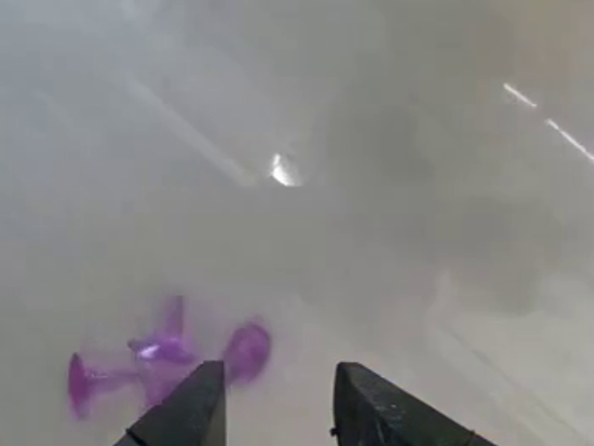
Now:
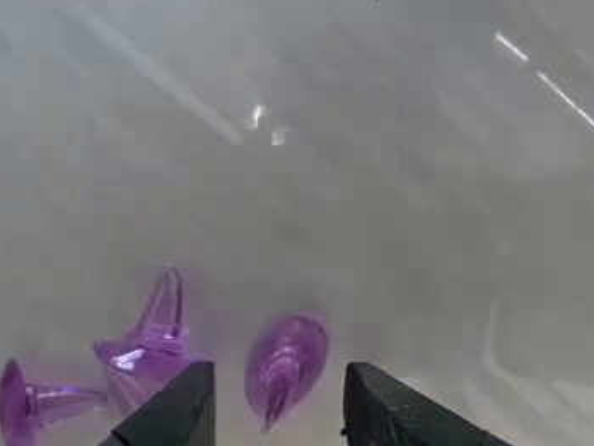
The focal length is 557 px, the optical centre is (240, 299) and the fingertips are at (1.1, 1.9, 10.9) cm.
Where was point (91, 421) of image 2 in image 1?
[125, 399]
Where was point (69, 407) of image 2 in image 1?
[111, 385]
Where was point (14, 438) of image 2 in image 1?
[78, 404]
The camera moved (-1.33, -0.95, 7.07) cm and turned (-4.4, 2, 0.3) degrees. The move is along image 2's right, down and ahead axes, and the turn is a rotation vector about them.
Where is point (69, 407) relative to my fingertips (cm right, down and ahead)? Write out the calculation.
In image 1: (111, 385)
Lens distortion: small
With the camera's turn undone = (111, 385) rotated by (4.4, -2, -0.3) degrees = (92, 343)
Disparity in y = 343 - 407 = -64 px
Pixels from centre = 343 - 299 = 44 px
Depth = (focal length * move down - pixels from centre * move ahead) / disparity = (557 * (-0.95) - 44 * 7.07) / (-64) = (-529.15 - 311.08) / (-64) = -840.23 / (-64) = 13.1 cm
Right of the camera = (x - centre x) * depth / focal length = (69 - 240) * 13.1 / 557 = -4.0 cm
Down from the camera = (y - centre y) * depth / focal length = (407 - 299) * 13.1 / 557 = 2.5 cm
Offset = (right, down, depth) - fingertips = (-4.0, 2.5, 13.1) - (1.1, 1.9, 10.9) = (-5.1, 0.6, 2.2) cm
Would closing now pinch that exact spot? no
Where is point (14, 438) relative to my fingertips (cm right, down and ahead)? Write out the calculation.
In image 1: (78, 404)
Lens distortion: small
With the camera's turn undone = (78, 404) rotated by (4.4, -2, -0.3) degrees = (59, 362)
Disparity in y = 362 - 438 = -76 px
Pixels from centre = 362 - 299 = 63 px
Depth = (focal length * move down - pixels from centre * move ahead) / disparity = (557 * (-0.95) - 63 * 7.07) / (-76) = (-529.15 - 445.41) / (-76) = -974.56 / (-76) = 12.8 cm
Right of the camera = (x - centre x) * depth / focal length = (14 - 240) * 12.8 / 557 = -5.2 cm
Down from the camera = (y - centre y) * depth / focal length = (438 - 299) * 12.8 / 557 = 3.2 cm
Offset = (right, down, depth) - fingertips = (-5.2, 3.2, 12.8) - (1.1, 1.9, 10.9) = (-6.3, 1.3, 1.9) cm
Would closing now pinch that exact spot? no
